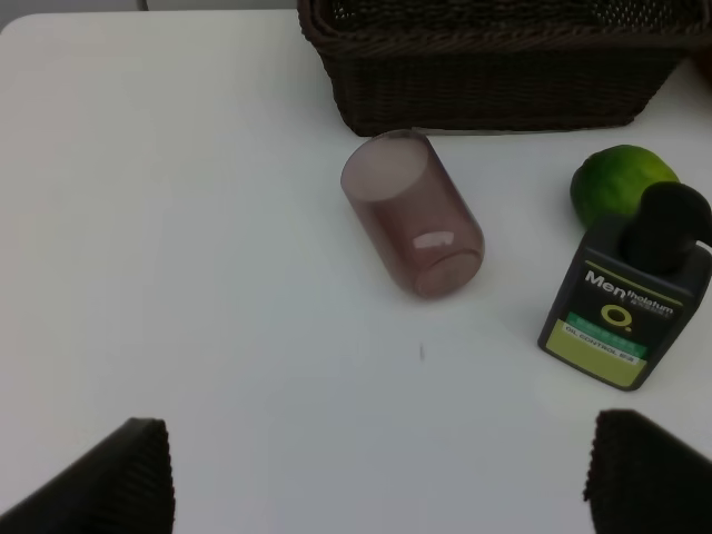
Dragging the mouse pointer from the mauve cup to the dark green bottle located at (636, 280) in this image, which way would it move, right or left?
right
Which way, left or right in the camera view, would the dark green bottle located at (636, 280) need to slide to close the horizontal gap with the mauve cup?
left
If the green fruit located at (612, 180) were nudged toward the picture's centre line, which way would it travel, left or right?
left
